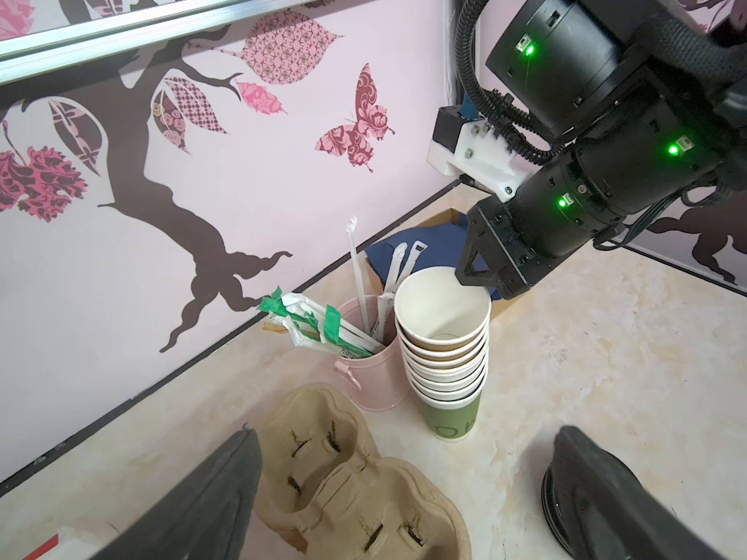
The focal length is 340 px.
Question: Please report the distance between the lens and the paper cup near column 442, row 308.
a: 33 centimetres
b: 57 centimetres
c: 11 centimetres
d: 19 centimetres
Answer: a

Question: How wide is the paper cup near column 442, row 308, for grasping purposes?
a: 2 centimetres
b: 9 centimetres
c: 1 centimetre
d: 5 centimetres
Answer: b

